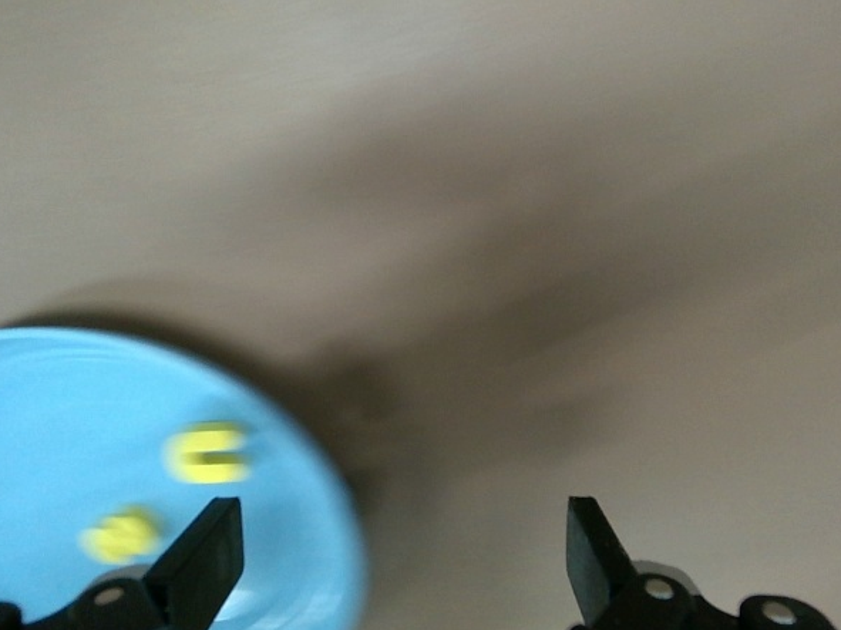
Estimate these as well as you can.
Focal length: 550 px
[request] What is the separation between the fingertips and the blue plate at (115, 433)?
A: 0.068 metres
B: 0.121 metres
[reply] B: 0.121 metres
